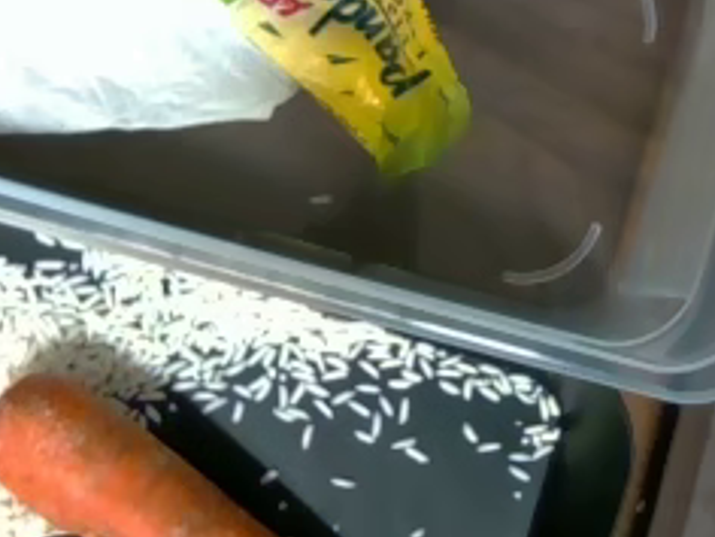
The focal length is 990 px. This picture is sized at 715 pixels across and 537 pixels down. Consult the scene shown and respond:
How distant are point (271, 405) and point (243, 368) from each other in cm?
1.2

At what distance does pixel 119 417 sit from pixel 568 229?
0.406 ft

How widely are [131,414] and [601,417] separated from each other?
0.403 feet

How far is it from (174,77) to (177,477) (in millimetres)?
97

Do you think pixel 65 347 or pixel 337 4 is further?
pixel 65 347

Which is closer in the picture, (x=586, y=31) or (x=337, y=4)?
(x=337, y=4)

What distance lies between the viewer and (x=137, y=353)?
0.269m

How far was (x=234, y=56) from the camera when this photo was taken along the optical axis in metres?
0.257

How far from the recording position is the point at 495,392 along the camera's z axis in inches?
10.60

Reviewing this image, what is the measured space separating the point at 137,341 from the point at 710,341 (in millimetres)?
150

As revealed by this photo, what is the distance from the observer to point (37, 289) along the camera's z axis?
0.269 meters

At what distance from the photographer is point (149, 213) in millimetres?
267

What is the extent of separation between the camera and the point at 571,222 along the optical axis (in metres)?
0.271

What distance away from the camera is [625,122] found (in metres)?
0.272

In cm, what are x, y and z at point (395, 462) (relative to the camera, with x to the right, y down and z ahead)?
(1.1, 5.2, 26.9)

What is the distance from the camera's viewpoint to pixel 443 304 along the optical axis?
174 mm

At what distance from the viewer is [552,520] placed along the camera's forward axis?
0.882 ft

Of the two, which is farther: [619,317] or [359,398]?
[359,398]

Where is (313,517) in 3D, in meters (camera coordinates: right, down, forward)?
(-0.010, 0.065, 0.269)

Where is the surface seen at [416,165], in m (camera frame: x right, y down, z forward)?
(0.015, -0.026, 0.247)

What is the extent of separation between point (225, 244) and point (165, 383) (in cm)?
10.0
